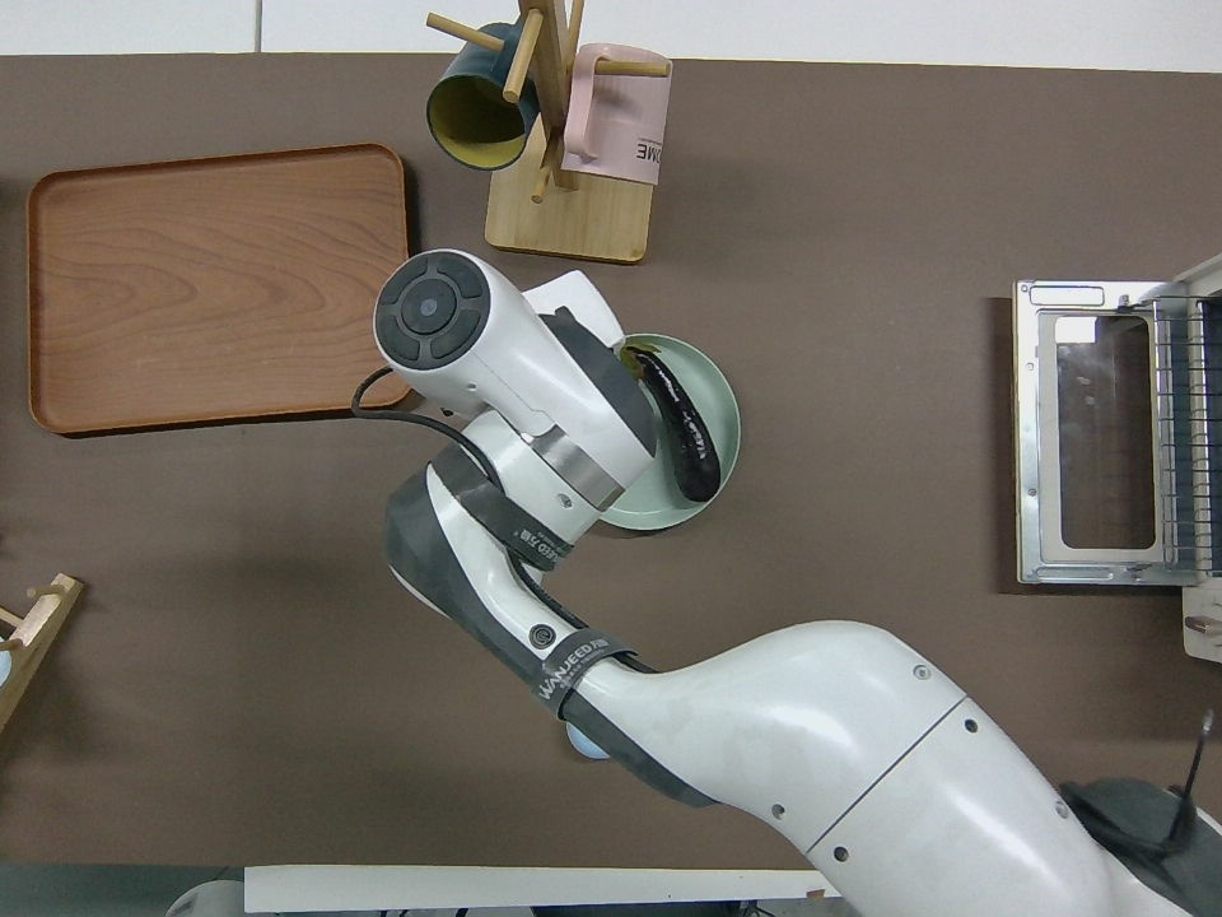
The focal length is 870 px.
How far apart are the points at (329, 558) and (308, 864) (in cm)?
28.4
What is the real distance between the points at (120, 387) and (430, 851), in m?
0.537
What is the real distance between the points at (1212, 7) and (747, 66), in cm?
48.6
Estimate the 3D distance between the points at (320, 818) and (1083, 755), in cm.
72.5
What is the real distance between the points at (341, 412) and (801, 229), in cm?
49.1
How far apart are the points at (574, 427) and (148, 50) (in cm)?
72.2
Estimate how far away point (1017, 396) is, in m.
0.827
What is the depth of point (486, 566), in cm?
49.3
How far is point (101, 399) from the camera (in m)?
0.849
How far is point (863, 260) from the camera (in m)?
0.875
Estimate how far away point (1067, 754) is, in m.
0.832
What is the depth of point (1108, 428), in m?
0.850
